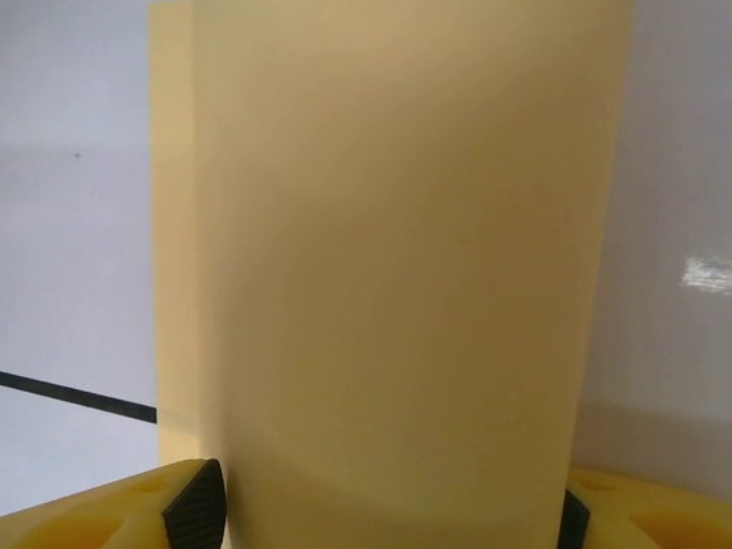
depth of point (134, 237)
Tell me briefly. About 11.2 centimeters from the camera.
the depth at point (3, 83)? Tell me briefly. About 11.9 centimeters from the camera.
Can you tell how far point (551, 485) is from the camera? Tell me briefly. Around 7.6 centimeters.
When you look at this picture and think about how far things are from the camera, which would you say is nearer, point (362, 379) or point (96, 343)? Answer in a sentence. It looks like point (362, 379) is nearer.
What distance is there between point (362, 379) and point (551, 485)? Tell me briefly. ~3.3 centimeters
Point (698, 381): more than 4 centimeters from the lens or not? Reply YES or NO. YES
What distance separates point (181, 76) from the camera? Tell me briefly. Looks like 10.2 centimeters.
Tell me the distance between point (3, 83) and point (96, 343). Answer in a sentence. They're about 6.4 centimeters apart.
